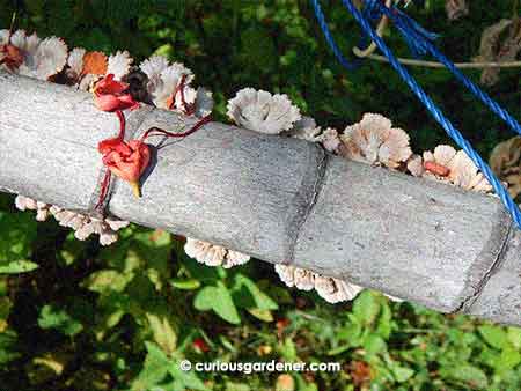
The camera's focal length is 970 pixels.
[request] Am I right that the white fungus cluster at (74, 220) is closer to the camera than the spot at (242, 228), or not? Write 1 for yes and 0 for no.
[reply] 0
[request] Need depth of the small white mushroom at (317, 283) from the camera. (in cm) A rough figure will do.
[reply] 41
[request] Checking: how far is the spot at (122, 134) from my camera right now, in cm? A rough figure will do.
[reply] 38
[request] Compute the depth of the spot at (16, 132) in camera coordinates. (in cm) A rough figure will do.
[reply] 38
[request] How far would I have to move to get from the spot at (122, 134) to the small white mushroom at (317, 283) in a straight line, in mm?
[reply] 104
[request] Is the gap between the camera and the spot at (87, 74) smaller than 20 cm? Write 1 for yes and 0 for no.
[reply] 0
